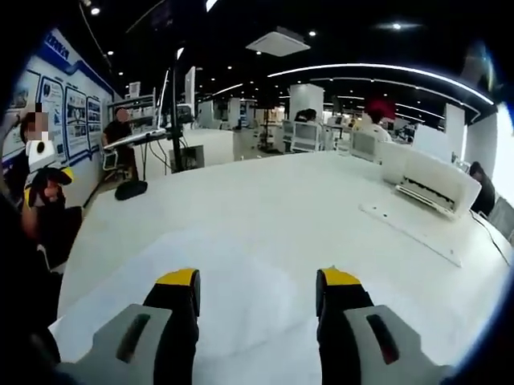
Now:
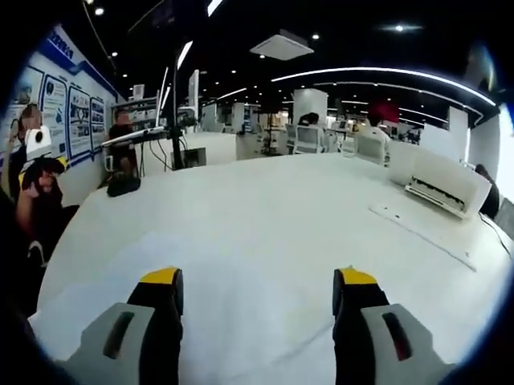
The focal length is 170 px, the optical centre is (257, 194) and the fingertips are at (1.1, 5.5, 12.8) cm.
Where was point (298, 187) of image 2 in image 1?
[296, 188]
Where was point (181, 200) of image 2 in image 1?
[189, 202]
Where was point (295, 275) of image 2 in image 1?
[296, 269]
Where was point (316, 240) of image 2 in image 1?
[312, 238]
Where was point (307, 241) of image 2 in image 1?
[305, 239]
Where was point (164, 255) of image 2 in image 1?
[179, 255]
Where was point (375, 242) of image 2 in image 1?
[363, 240]
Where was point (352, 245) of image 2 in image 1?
[343, 244]
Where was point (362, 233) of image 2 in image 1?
[352, 232]
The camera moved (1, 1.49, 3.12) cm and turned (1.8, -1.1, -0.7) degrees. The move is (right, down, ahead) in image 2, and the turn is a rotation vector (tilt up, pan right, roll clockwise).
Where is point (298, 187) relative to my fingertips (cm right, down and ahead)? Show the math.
In image 1: (296, 188)
Lens distortion: small
With the camera's turn undone = (296, 188) rotated by (-1.8, 1.1, 0.7) degrees = (299, 194)
Disparity in y = 194 − 187 = 7 px, too small to triangulate
Depth by eye ≈ 36.6 cm
Right of the camera ≈ 9.0 cm
Down from the camera ≈ -1.7 cm
Offset = (right, down, depth) − fingertips = (9.0, -1.7, 36.6) − (1.1, 5.5, 12.8) = (7.9, -7.2, 23.8) cm
Is that point where the fingertips would close? no
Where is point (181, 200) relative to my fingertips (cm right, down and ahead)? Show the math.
In image 1: (189, 202)
Lens distortion: too large to triangulate
Depth by eye ≈ 29.6 cm
Right of the camera ≈ -14.4 cm
Down from the camera ≈ 1.0 cm
Offset = (right, down, depth) − fingertips = (-14.4, 1.0, 29.6) − (1.1, 5.5, 12.8) = (-15.5, -4.5, 16.8) cm
Is that point where the fingertips would close? no
